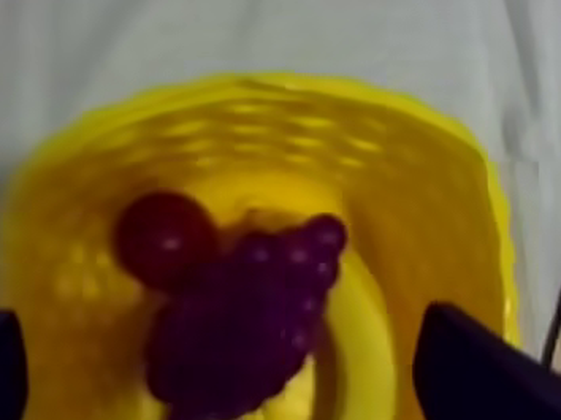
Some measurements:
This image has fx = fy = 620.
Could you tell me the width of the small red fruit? ~1.9 inches
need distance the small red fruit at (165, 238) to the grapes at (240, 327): ~2.3 inches
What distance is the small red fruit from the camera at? ~11.4 inches
